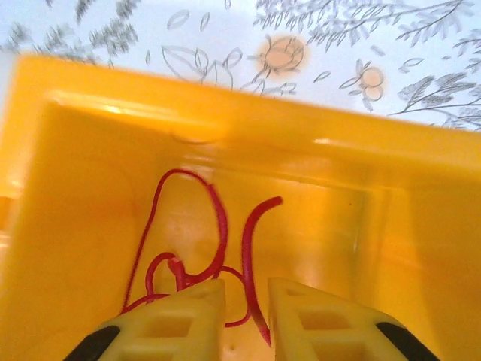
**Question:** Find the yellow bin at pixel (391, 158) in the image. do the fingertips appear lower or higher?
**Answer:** lower

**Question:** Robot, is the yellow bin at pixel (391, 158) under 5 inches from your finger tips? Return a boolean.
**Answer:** true

